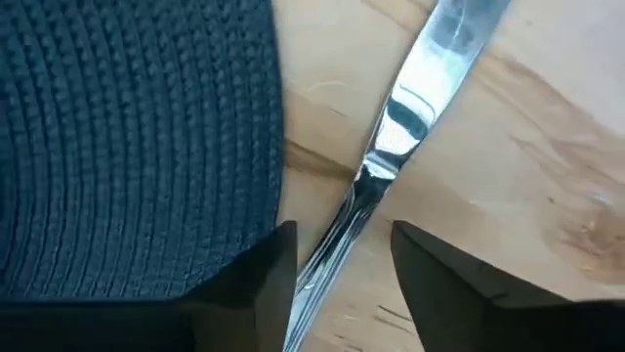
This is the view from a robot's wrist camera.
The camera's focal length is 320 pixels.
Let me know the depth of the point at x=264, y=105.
10.0 cm
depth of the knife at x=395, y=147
10.4 cm
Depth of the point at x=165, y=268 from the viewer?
11.1 cm
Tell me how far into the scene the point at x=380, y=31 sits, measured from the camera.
9.7 cm
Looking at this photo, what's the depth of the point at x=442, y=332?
7.3 cm
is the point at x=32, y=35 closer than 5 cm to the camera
no
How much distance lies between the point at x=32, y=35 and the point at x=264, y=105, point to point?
7.3 cm
